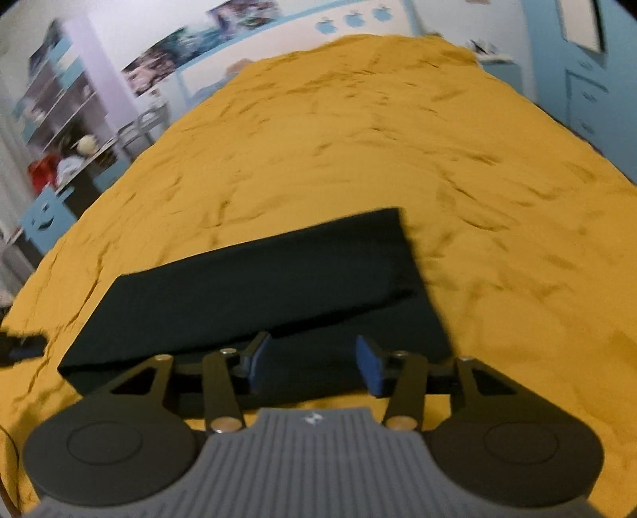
Prompt: camera to point (229,24) distance pls
Response: about 141cm

Prompt: Report the depth value at point (156,98).
Response: about 181cm

Prompt: Distance, point (410,131) to point (108,99)?
Response: about 230cm

Prompt: Point (410,131) further away than point (517,326)?
Response: yes

Prompt: So which is further, point (108,99) or point (467,184)?
Response: point (108,99)

Prompt: Quick check: how far is point (156,98) from point (517,326)?
Response: about 253cm

Prompt: Tell me the distance between point (467,184) and point (430,184).
Response: about 5cm

Prompt: Does point (430,184) lie beyond 81cm of the camera?
Response: no

